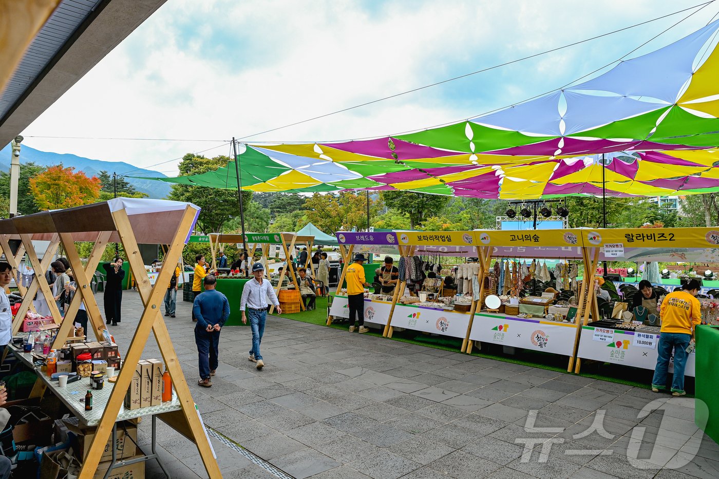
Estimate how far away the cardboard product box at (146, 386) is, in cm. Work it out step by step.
Edges: (145, 360), (146, 407)
Actual size ≈ 37.9 cm
Size in pixels = √((146 - 145)² + (407 - 360)²) = 47 px
Focal length ≈ 480 px
Distance from the camera = focal length · actual size / size in pixels = 480 · 37.9 / 47 = 387.1 cm
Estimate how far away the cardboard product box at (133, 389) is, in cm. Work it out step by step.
Edges: (138, 363), (136, 409)
Actual size ≈ 36.7 cm
Size in pixels = √((138 - 136)² + (409 - 363)²) = 46 px
Distance from the camera = focal length · actual size / size in pixels = 480 · 36.7 / 46 = 383.0 cm
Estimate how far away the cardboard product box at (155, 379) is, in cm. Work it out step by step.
Edges: (154, 359), (159, 405)
Actual size ≈ 38.2 cm
Size in pixels = √((159 - 154)² + (405 - 359)²) = 46 px
Distance from the camera = focal length · actual size / size in pixels = 480 · 38.2 / 46 = 398.6 cm
